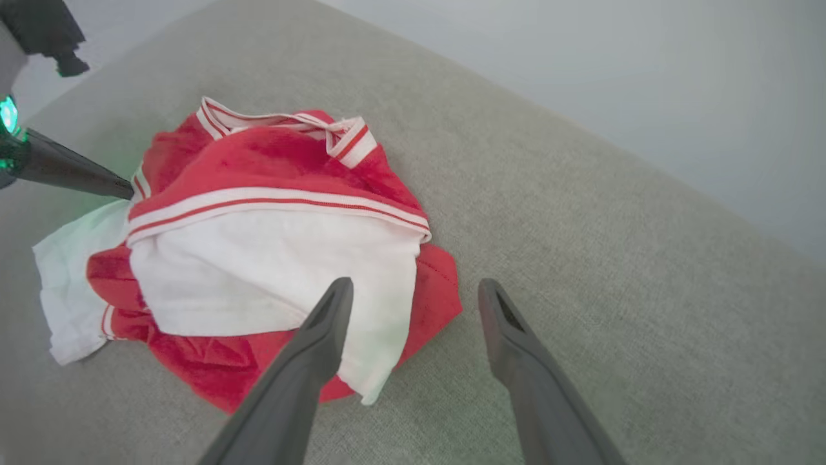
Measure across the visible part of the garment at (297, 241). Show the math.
True span ≈ 18.8 cm
Edge pixels: (204, 396), (366, 127)
Span in pixels = √((366 − 204)² + (396 − 127)²) = 314 px
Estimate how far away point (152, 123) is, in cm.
31.4
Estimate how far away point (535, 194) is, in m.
0.24
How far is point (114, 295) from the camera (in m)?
0.19
